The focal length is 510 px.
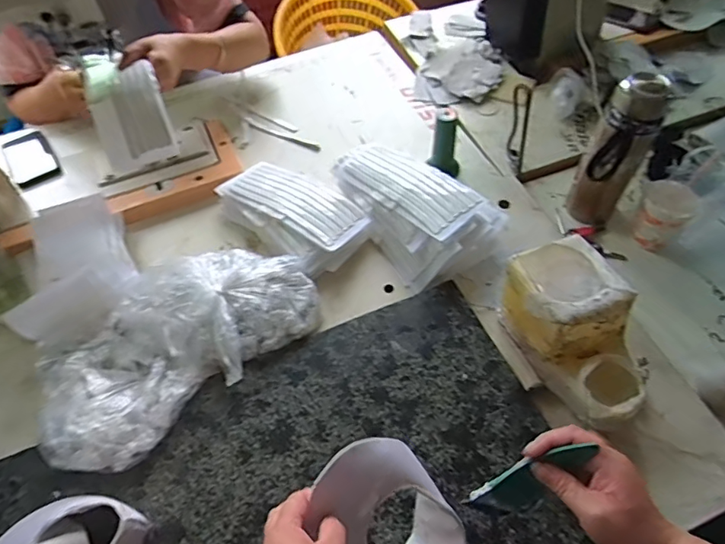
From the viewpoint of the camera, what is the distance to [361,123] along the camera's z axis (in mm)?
982

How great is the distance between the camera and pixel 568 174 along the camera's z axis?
2.891 feet

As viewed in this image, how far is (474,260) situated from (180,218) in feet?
1.579

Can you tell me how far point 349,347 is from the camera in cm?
67.6

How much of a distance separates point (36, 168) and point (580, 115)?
99.0cm

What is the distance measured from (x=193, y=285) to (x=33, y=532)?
1.050 feet

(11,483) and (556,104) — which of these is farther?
(556,104)

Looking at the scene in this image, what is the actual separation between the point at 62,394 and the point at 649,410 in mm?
718

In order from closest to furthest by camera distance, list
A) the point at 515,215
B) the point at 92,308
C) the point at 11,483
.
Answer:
the point at 11,483 < the point at 92,308 < the point at 515,215

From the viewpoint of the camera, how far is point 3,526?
0.565 metres

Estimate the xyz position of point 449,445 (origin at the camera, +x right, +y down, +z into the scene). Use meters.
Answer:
(0.102, 0.204, 0.601)

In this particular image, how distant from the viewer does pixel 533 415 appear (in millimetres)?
614

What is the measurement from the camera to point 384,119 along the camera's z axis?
3.220 ft

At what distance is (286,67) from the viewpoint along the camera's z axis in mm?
1059

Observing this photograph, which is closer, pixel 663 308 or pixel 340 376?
pixel 340 376

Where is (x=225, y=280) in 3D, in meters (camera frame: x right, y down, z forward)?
(-0.182, 0.012, 0.678)

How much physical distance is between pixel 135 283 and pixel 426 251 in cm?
40.3

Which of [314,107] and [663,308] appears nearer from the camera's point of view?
[663,308]

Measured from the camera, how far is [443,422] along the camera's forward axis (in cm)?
61.8

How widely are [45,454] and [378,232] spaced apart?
513 millimetres

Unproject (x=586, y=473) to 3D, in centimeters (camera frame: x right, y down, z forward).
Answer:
(19.4, 17.4, 44.3)

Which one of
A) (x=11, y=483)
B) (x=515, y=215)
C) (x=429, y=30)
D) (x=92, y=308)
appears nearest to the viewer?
(x=11, y=483)

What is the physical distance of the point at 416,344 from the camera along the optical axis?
2.213ft
